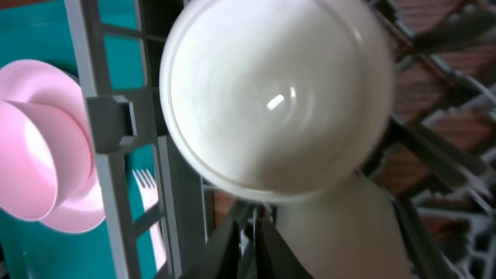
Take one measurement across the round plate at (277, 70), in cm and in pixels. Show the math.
True size ≈ 9.7 cm
Opposite edges: (161, 100), (391, 100)
Apparent size = 391 - 161 = 230 px
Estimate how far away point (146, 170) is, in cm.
24.9
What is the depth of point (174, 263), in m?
0.190
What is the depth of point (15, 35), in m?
0.264
